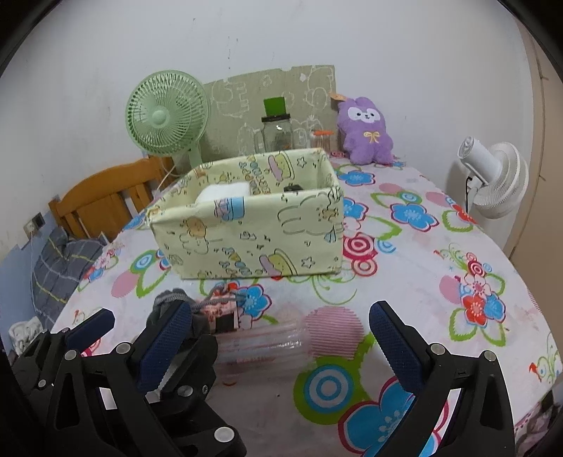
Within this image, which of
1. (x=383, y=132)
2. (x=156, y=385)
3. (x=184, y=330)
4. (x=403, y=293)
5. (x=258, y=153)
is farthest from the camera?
(x=258, y=153)

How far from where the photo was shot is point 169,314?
8.9cm

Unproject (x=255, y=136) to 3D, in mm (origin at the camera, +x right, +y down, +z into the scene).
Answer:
(-73, -320, 604)

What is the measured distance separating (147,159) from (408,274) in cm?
77.5

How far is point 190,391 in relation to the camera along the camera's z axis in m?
0.071

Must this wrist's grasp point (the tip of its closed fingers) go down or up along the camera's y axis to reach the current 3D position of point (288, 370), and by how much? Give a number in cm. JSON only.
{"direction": "down", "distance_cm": 6.5}

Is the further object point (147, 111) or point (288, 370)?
point (147, 111)

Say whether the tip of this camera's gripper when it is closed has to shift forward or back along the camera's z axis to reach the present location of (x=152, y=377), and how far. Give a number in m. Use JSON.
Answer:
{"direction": "back", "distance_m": 0.066}

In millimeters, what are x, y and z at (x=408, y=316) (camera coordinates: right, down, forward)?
(118, 69, 164)

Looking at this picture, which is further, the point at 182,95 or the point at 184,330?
the point at 182,95

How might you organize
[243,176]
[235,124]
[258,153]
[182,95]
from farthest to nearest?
[258,153] → [235,124] → [182,95] → [243,176]

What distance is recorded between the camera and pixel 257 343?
0.152 m

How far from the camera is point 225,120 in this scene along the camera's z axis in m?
0.573

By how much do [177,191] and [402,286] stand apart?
0.282 meters

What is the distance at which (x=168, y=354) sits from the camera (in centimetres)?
7.8

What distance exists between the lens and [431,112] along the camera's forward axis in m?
0.495

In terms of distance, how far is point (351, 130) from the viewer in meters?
0.480

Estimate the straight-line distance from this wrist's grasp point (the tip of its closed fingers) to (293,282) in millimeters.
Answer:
96

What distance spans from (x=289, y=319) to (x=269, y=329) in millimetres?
29

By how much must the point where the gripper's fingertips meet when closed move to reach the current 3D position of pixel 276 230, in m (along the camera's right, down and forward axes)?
(-0.005, -0.046, 0.060)

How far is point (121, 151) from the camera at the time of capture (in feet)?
1.992

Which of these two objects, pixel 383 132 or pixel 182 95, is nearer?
pixel 182 95

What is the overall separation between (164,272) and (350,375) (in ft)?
0.843

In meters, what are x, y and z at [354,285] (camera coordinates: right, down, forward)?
(0.076, 0.045, 0.207)

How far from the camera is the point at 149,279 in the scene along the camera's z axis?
0.260 metres

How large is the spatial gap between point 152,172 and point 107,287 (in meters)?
0.514

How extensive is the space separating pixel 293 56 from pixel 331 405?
0.723 m
